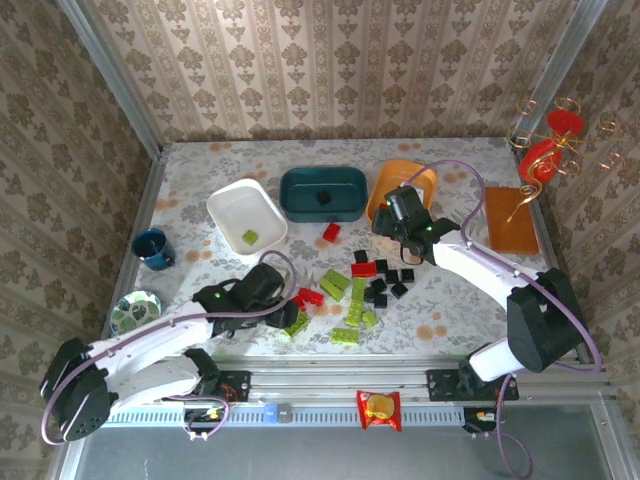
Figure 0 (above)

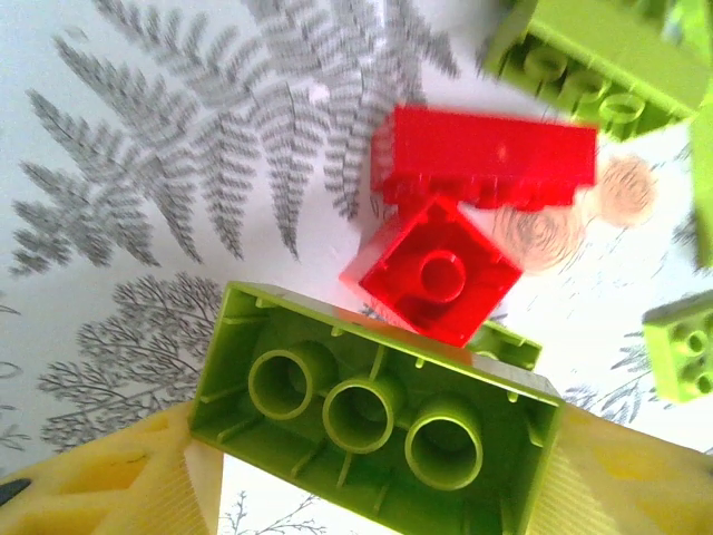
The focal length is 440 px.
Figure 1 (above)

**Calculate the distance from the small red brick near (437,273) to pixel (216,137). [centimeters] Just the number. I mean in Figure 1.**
8.2

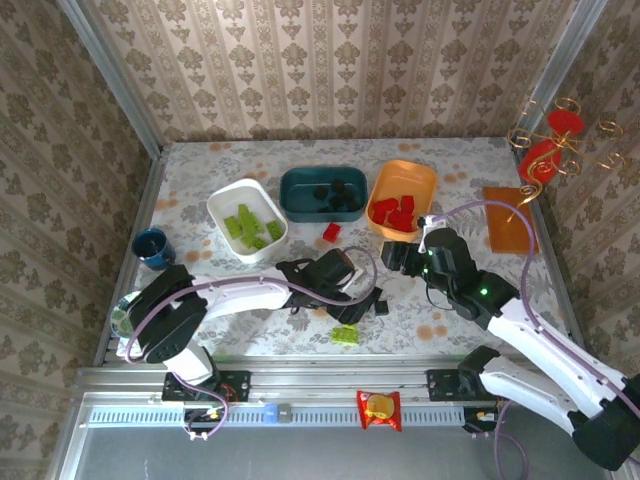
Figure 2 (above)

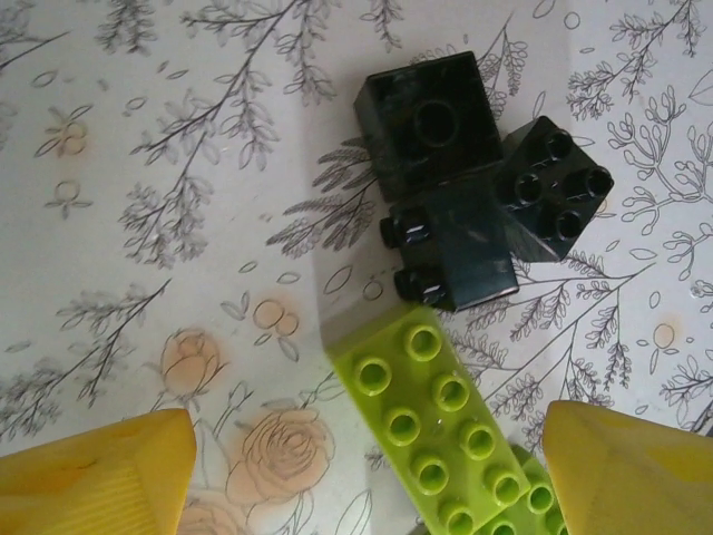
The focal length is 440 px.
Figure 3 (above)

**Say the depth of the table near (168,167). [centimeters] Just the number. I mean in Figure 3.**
12.3

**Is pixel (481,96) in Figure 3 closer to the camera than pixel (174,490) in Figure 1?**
No

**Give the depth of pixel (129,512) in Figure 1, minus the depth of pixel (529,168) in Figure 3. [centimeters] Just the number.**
-6.0

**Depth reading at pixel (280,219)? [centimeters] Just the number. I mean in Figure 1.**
14.2

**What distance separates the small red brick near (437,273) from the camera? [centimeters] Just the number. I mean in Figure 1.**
11.6

